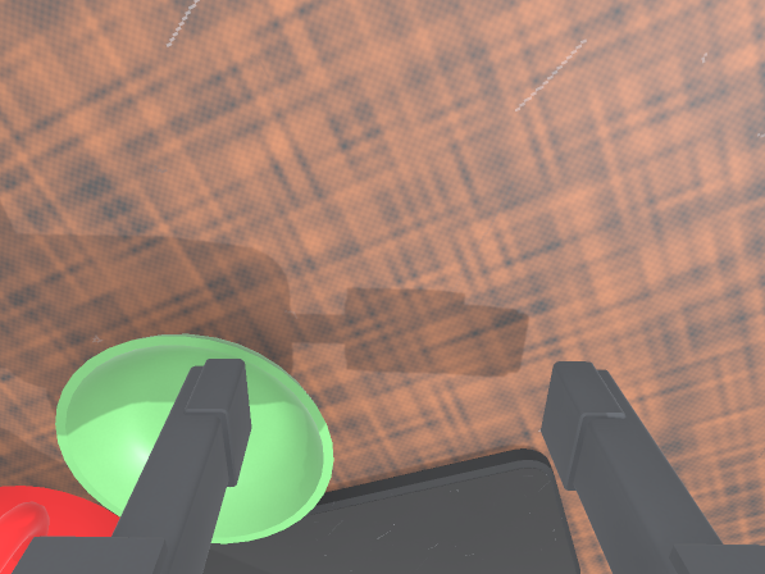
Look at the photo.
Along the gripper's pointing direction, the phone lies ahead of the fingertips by 18 mm.
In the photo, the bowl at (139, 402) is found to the left of the gripper.
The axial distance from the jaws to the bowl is 23 mm.
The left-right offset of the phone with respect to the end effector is 13 mm right.
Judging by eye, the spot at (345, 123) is 141 mm from the camera.
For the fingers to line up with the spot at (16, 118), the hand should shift 101 mm left.
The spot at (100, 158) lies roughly 103 mm from the fingertips.
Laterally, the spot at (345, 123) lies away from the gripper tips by 14 mm left.
